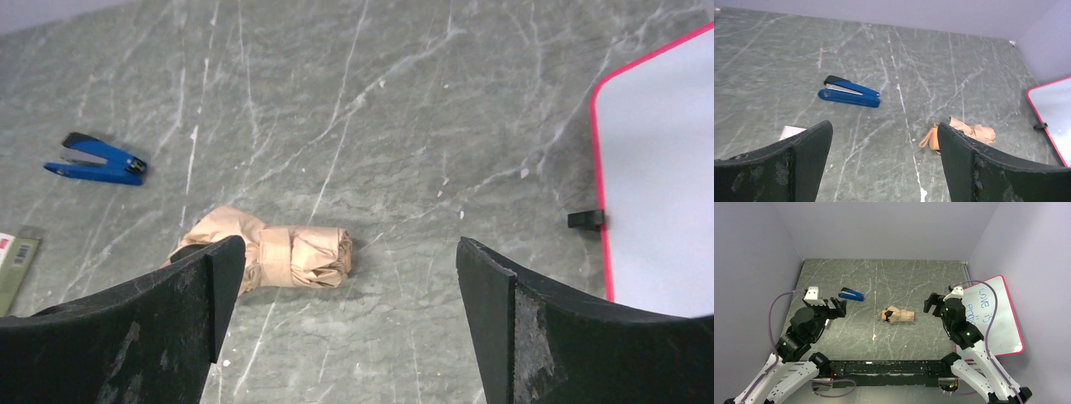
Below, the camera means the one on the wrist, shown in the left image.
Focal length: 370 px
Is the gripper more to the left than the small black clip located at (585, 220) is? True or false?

true

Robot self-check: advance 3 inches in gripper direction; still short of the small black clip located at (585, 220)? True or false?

true

